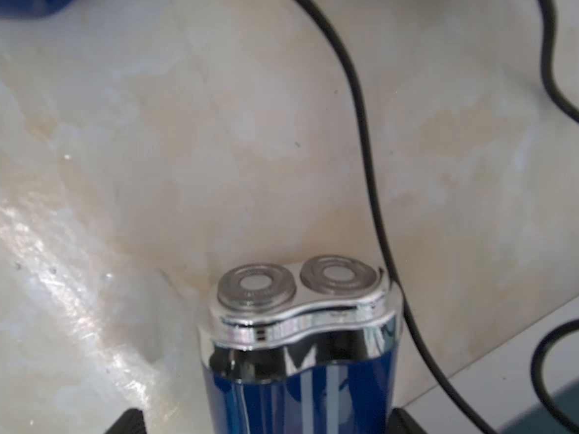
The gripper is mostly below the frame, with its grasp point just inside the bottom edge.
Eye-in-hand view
fingertips to the shaver under 0.01 m?
A) No B) Yes
A)
